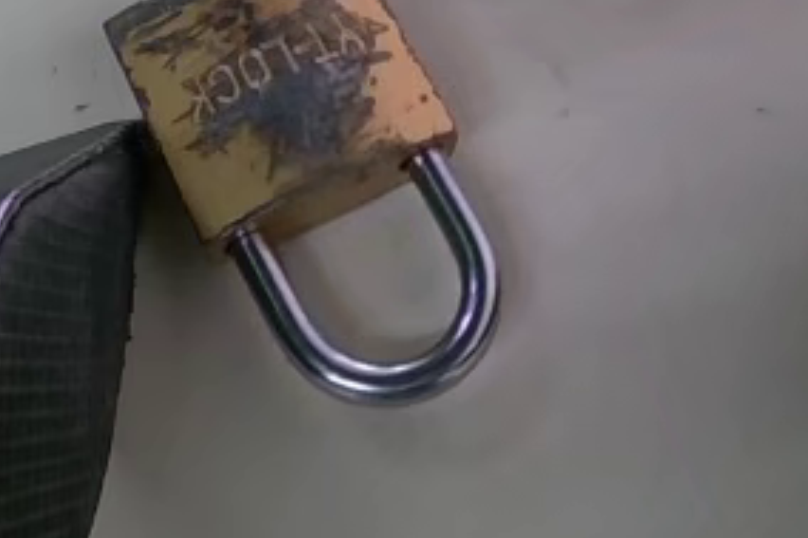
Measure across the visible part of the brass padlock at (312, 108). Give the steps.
Physical span ~ 2.2 cm
Opposite edges: (175, 177), (414, 58)
Span in pixels = sqrt((414 - 175)**2 + (177 - 58)**2) = 267 px
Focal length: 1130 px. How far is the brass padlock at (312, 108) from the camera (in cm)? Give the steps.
Distance from the camera = focal length * physical span / span in pixels = 1130 * 2.2 / 267 = 9.3 cm
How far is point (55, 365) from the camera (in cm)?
7.5
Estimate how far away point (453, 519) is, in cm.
9.2
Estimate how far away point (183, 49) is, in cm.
9.6
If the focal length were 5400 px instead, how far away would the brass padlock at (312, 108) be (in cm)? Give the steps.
Distance from the camera = focal length * physical span / span in pixels = 5400 * 2.2 / 267 = 44.5 cm
